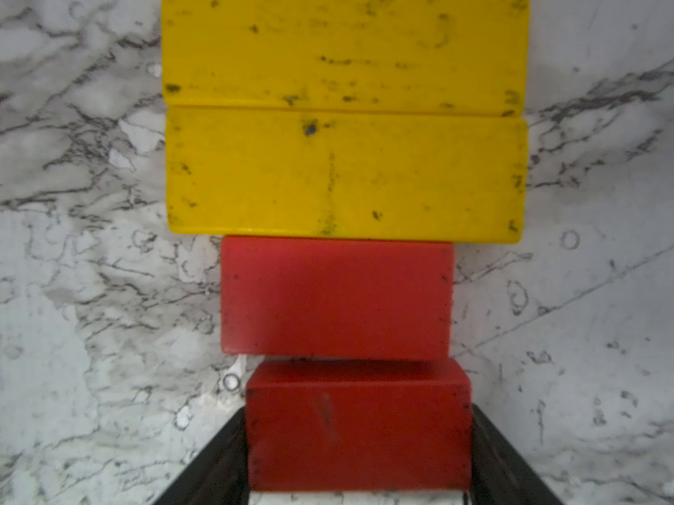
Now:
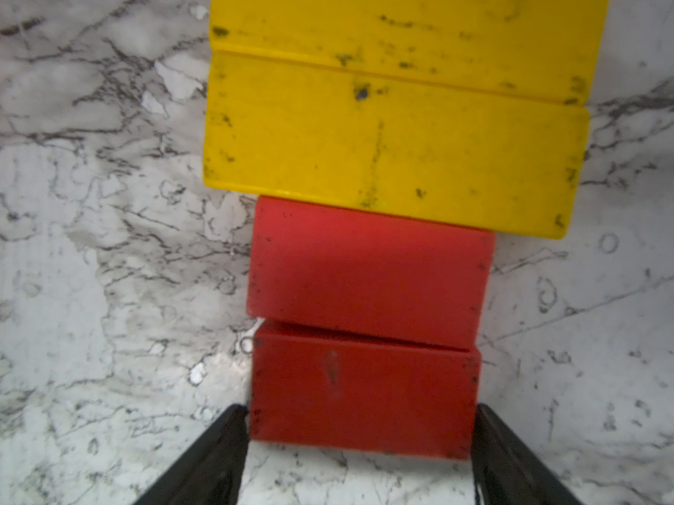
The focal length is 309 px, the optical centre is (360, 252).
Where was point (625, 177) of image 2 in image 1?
[576, 175]
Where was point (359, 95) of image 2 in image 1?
[308, 131]
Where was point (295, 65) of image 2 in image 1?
[245, 110]
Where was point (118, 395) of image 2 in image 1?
[106, 449]
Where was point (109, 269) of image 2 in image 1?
[88, 322]
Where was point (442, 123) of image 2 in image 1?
[389, 147]
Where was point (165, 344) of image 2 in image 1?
[149, 391]
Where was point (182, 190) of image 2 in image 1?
[153, 238]
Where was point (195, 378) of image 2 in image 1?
[182, 422]
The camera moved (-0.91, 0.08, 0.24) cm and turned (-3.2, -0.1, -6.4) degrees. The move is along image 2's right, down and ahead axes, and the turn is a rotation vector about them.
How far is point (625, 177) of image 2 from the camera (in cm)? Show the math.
Match in image 1: (576, 175)
Lens distortion: small
With the camera's turn undone = (576, 175) rotated by (3.2, 0.1, 6.4) degrees = (588, 181)
Disparity in x = 588 - 625 = -37 px
Pixels from centre = 588 - 360 = 228 px
Depth = (focal length * move right - pixels from centre * move ahead) / disparity = (309 * (-0.91) - 228 * 0.24) / (-37) = (-281.19 - 54.72) / (-37) = -335.91 / (-37) = 9.1 cm
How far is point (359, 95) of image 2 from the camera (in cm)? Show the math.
Match in image 1: (308, 131)
Lens distortion: small, but non-square pixels can throw off triangulation
Depth ≈ 7.3 cm
